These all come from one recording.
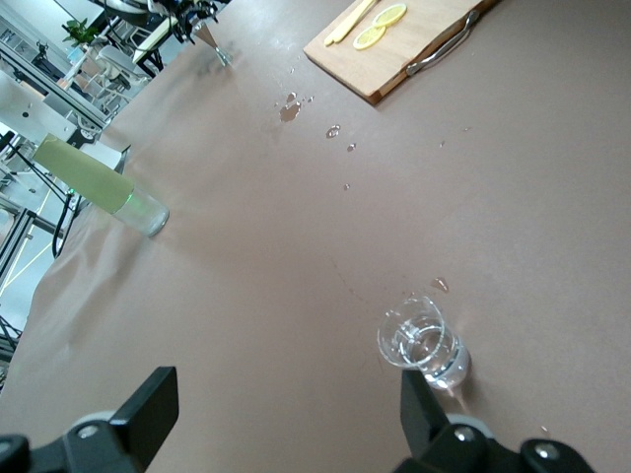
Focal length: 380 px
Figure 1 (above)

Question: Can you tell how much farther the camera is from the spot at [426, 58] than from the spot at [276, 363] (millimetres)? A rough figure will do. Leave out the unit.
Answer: 125

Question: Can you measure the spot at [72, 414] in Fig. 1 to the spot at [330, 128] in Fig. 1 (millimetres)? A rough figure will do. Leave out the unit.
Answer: 569

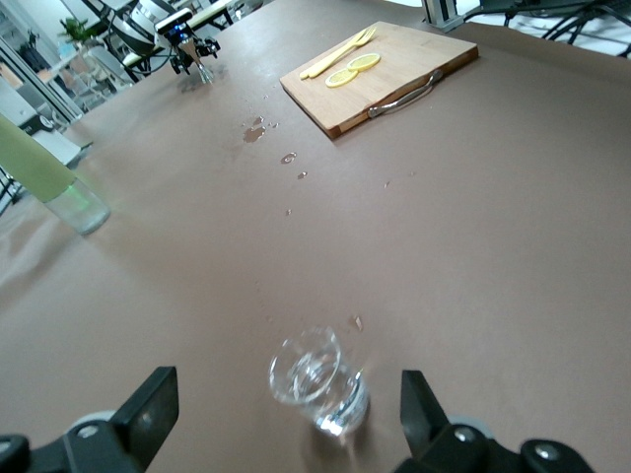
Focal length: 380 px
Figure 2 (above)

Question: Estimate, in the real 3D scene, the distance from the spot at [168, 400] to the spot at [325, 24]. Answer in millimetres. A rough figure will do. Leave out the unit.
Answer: 1072

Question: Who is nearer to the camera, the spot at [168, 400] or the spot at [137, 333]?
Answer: spot at [168, 400]

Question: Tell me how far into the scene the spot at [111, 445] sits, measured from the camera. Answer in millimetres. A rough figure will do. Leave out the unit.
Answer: 100

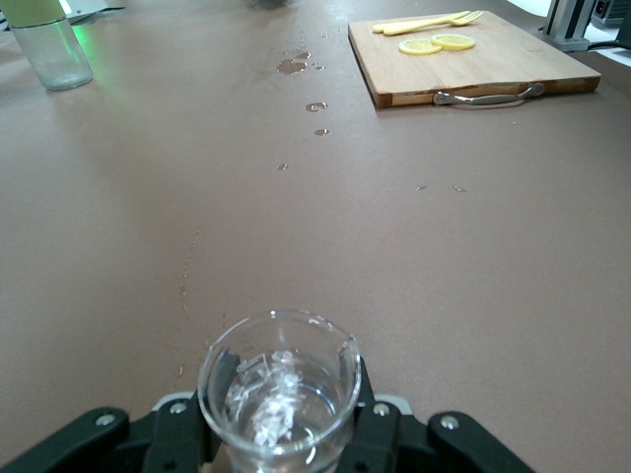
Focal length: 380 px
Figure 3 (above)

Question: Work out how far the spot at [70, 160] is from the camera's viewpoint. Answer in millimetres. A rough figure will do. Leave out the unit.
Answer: 384

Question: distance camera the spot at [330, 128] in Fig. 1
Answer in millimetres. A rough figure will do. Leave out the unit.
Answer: 571

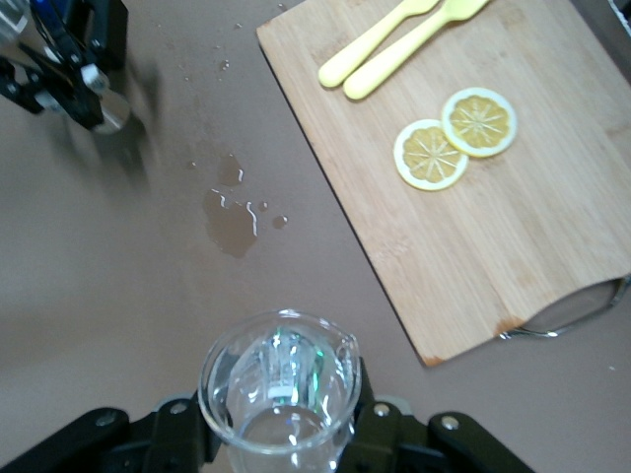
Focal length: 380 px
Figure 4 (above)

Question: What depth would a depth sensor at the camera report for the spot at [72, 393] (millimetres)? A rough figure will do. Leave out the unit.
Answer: 345

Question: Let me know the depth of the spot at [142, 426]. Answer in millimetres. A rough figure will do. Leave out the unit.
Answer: 114

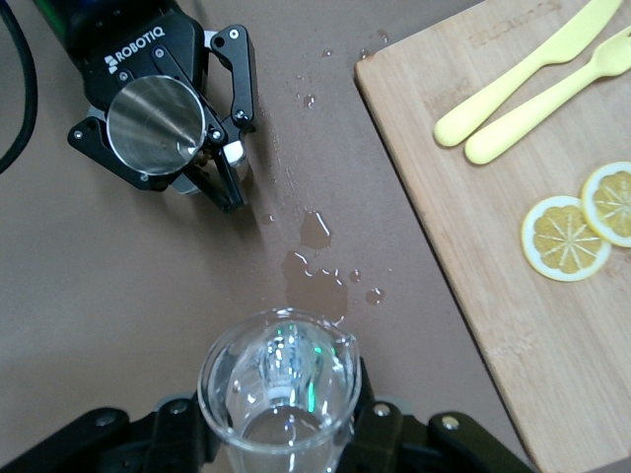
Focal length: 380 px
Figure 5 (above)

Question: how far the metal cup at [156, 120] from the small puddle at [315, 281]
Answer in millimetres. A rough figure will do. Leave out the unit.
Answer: 164

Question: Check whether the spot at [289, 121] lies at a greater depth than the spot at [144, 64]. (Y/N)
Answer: Y

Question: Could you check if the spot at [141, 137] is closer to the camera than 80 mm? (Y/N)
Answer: N

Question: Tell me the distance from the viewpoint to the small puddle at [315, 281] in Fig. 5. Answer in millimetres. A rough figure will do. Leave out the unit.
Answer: 299

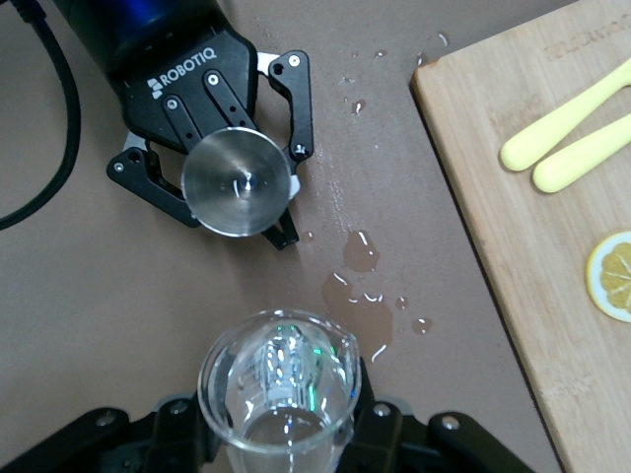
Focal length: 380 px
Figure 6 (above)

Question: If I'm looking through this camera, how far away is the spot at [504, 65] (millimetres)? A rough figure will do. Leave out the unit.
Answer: 253

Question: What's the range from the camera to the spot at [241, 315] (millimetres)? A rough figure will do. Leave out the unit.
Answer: 283

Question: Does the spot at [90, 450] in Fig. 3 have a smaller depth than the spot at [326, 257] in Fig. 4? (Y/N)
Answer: Y

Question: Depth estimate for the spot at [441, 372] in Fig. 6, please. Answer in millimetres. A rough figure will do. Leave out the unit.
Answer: 272

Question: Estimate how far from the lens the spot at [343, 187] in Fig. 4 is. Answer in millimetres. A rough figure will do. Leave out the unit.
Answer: 314

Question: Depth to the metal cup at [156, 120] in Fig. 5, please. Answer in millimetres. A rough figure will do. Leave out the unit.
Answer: 190

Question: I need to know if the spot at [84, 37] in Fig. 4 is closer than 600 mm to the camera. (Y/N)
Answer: Y

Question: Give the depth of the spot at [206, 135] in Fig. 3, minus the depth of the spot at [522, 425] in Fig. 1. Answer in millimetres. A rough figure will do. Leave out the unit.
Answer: 162

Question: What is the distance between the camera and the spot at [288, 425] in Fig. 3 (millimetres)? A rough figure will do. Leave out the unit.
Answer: 145

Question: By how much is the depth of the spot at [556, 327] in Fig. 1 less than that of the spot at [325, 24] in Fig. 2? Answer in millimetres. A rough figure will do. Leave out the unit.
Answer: 749

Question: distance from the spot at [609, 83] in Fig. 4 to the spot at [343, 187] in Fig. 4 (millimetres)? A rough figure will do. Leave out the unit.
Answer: 221

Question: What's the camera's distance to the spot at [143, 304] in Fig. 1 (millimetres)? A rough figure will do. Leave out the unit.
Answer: 612

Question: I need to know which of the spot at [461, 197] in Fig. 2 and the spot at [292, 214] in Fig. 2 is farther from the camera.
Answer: spot at [292, 214] in Fig. 2

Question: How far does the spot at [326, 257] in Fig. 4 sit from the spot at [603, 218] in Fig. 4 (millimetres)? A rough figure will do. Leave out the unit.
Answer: 213

